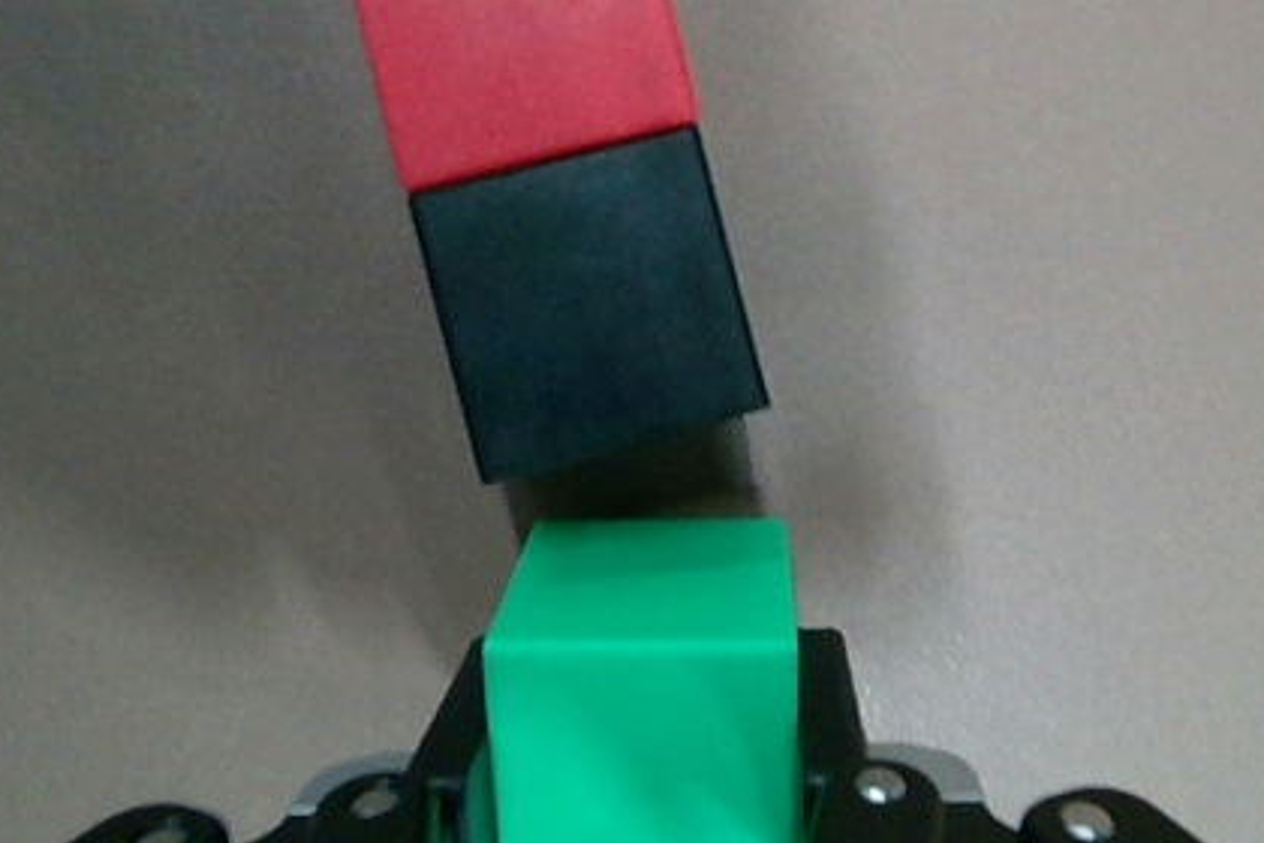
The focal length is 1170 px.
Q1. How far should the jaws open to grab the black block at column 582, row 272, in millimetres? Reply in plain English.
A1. For the black block at column 582, row 272, the width is 33 millimetres.

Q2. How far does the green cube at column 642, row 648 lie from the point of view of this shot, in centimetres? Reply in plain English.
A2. The green cube at column 642, row 648 has a depth from the camera of 12.6 centimetres.

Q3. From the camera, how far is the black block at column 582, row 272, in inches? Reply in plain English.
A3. The distance between the lens and the black block at column 582, row 272 is 5.1 inches.

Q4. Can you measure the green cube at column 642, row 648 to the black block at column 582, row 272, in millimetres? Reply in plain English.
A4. The distance of the green cube at column 642, row 648 from the black block at column 582, row 272 is about 42 millimetres.

